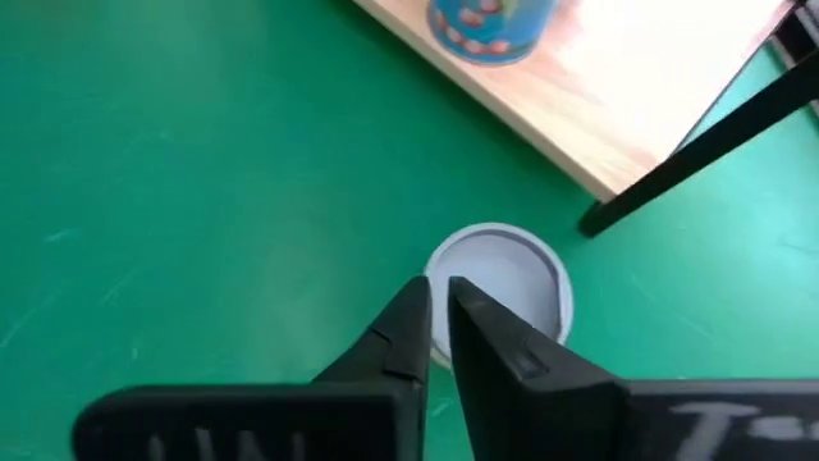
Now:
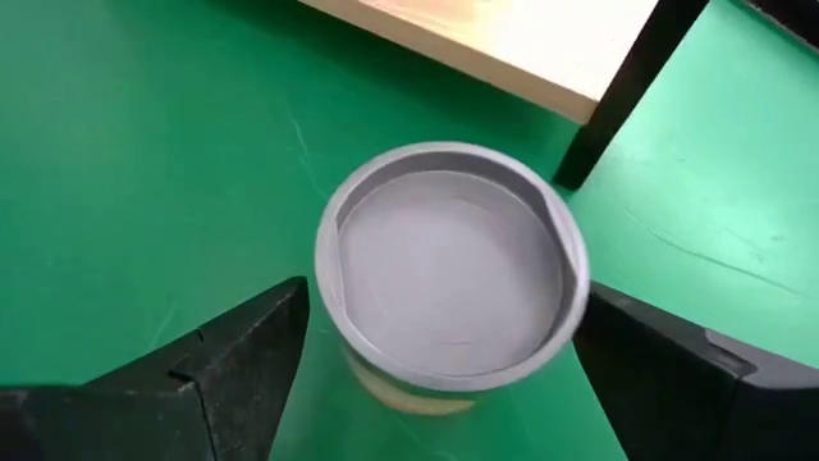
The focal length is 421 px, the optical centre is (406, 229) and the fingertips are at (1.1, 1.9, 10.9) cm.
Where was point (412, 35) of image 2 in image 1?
[500, 108]
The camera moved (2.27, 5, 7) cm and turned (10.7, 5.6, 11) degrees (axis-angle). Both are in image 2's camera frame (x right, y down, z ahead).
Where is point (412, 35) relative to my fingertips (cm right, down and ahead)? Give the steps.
In image 1: (500, 108)
Lens distortion: small
Without the rotation = (500, 108) rotated by (-10.7, -5.6, -11) degrees = (439, 180)
Shift in y = 180 - 35 = 145 px
Pixels from centre = 180 - 229 = -49 px
Depth = (focal length * move down - pixels from centre * move ahead) / shift = (421 * 5 - (-49) * 7) / 145 = (2105 - (-343)) / 145 = 2448 / 145 = 16.9 cm
Right of the camera = (x - centre x) * depth / focal length = (412 - 406) * 16.9 / 421 = 0.2 cm
Down from the camera = (y - centre y) * depth / focal length = (35 - 229) * 16.9 / 421 = -7.8 cm
Offset = (right, down, depth) - fingertips = (0.2, -7.8, 16.9) - (1.1, 1.9, 10.9) = (-0.9, -9.7, 6.0) cm
If I closed now, would that point be between the fingertips? no
